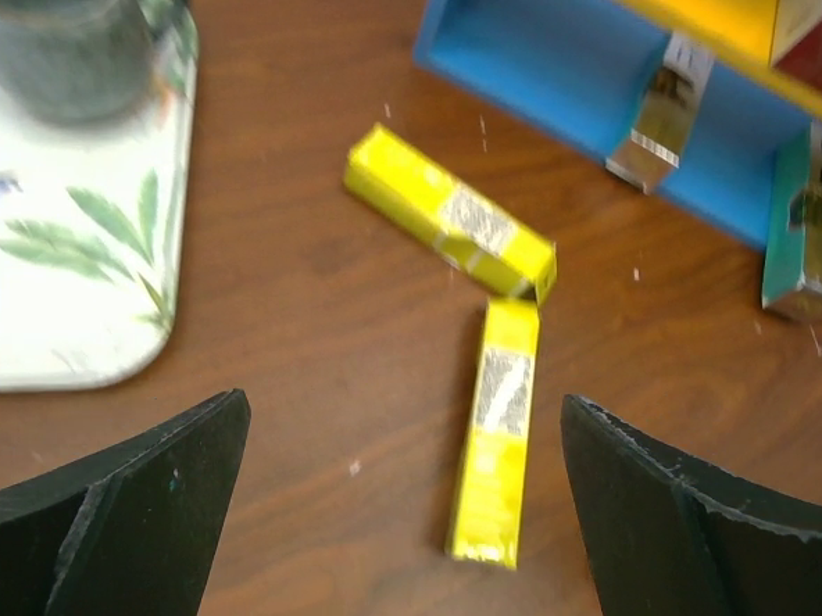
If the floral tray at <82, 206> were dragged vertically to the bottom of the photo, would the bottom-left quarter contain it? yes
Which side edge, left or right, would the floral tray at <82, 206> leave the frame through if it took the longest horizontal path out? right
